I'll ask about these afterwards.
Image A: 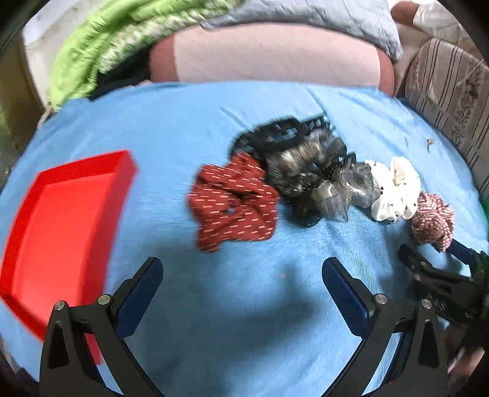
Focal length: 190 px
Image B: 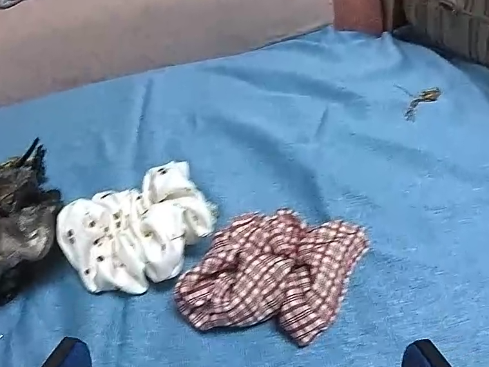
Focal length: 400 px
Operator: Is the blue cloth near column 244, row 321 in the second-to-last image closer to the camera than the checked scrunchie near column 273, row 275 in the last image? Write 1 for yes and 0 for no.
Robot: 1
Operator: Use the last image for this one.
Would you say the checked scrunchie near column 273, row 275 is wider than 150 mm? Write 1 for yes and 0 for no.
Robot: 0
